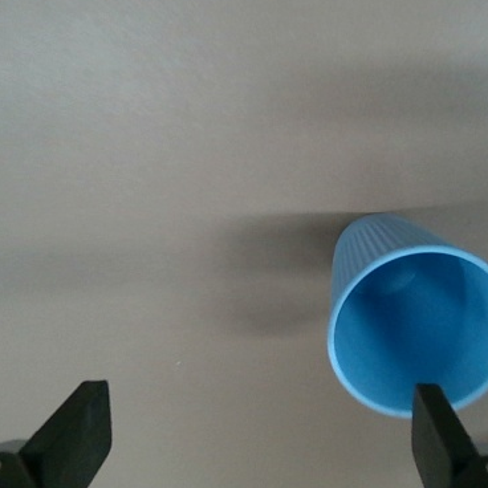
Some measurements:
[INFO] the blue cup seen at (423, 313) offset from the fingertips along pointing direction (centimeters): 13.6
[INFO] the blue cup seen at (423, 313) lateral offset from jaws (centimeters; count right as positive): 8.6
